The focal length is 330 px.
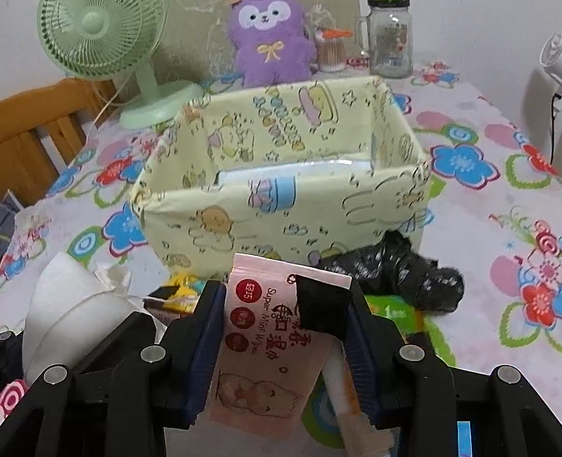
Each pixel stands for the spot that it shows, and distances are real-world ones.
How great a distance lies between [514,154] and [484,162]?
52mm

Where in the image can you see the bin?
(284,170)

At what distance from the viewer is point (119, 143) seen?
508mm

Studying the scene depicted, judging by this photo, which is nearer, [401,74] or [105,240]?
[105,240]

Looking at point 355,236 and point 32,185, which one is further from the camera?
point 32,185

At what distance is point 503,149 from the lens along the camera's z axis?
1.089 ft

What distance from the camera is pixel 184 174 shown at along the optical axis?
281 mm

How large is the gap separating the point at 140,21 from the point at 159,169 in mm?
309

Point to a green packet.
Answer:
(396, 311)

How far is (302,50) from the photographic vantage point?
1.659 ft

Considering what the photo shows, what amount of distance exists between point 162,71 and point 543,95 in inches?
37.79

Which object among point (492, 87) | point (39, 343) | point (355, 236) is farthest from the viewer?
point (492, 87)

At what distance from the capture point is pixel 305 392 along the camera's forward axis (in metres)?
0.116

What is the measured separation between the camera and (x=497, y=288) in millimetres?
217

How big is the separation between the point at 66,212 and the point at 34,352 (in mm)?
365

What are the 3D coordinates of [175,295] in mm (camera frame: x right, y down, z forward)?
(-74, 48, 223)

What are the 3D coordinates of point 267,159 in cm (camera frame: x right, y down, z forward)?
(-1.5, -7.2, 34.6)

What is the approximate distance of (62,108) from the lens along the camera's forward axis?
2.113 ft

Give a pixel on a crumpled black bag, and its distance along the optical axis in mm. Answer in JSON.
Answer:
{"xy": [402, 274], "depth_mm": 199}

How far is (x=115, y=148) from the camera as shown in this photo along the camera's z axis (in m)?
0.495
